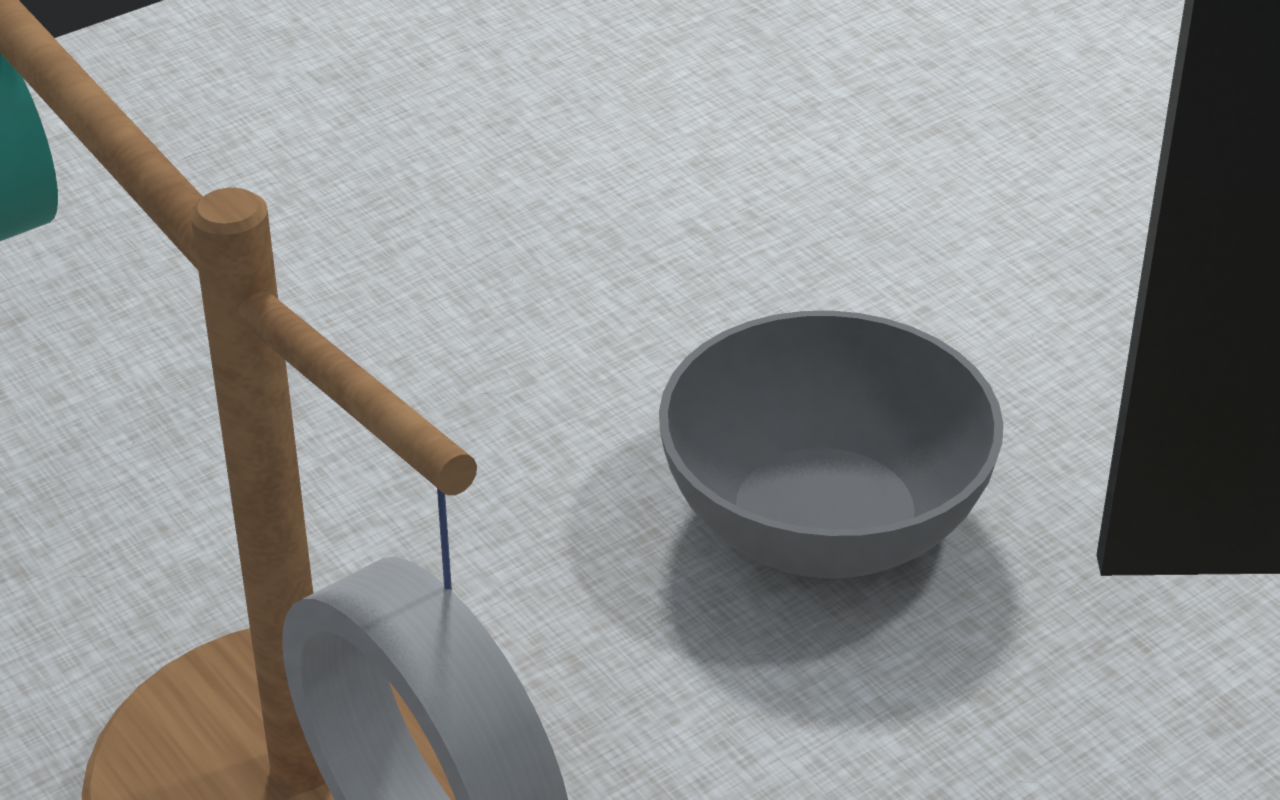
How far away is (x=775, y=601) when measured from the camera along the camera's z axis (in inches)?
33.11

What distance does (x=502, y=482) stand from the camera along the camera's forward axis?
886 millimetres

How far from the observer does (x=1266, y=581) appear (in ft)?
2.781

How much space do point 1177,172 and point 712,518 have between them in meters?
0.256

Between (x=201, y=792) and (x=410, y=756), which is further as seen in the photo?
(x=201, y=792)

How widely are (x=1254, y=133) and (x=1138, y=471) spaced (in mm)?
108

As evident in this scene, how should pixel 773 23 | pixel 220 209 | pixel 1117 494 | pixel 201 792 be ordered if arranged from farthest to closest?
1. pixel 773 23
2. pixel 201 792
3. pixel 1117 494
4. pixel 220 209

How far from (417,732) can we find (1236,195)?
1.016ft

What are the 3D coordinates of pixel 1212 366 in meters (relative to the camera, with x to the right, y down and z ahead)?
(0.145, -0.009, 0.645)

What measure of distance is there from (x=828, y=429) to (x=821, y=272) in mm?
103

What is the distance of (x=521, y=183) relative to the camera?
1.021 meters

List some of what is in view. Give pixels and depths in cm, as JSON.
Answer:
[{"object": "bowl", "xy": [830, 440], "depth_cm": 89.2}]

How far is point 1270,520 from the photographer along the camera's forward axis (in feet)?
2.231

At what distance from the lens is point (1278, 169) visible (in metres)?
0.605

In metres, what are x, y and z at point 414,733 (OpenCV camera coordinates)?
(-0.069, 0.102, 0.778)

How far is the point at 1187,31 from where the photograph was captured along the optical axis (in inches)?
22.89

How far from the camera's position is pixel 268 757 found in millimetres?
761

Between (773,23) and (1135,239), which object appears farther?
(773,23)
